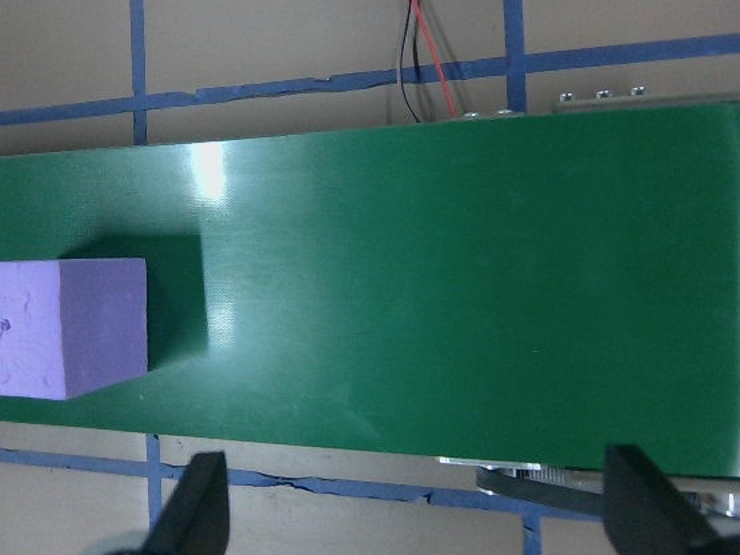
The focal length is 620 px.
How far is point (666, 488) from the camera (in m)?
0.123
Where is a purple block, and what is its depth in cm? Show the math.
Pixel: (52, 327)
Edge pixels: (50, 260), (53, 401)
Span in the image = sqrt((53 - 50)**2 + (401 - 260)**2) = 141 px
Physical span ~ 6.3 cm
Distance = focal length * physical span / span in the image = 620 * 6.3 / 141 = 27.7 cm
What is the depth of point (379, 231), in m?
0.285
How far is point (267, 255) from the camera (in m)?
0.301
